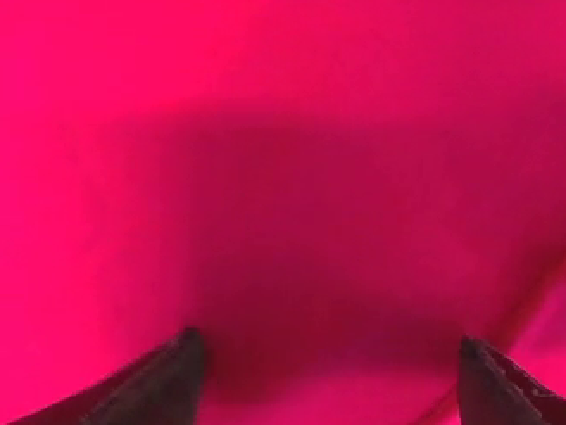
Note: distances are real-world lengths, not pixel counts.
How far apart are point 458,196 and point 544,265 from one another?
0.095 ft

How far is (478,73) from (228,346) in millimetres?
79

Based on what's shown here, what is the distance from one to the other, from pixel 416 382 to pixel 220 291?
0.06 m

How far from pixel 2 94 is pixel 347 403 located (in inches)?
3.96

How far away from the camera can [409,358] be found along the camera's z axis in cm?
15.7

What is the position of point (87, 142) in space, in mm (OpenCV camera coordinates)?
(-34, -12, 125)

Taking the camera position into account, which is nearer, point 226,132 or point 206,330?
point 226,132

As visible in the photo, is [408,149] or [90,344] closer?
[408,149]

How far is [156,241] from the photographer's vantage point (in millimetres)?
136

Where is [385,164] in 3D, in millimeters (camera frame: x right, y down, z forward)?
(20, -9, 130)

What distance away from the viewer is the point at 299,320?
0.15m

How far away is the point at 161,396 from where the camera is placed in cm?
12.2

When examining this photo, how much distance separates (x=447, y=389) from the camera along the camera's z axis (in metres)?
0.16

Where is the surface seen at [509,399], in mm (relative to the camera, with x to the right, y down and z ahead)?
(35, 29, 99)

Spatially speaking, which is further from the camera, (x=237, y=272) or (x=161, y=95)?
(x=237, y=272)

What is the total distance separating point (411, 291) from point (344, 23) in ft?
0.20

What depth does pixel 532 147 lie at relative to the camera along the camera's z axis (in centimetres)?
13.0

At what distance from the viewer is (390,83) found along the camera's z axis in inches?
4.74

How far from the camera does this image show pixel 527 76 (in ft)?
0.40

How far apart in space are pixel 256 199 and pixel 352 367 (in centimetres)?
5.1

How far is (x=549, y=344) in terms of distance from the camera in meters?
0.15
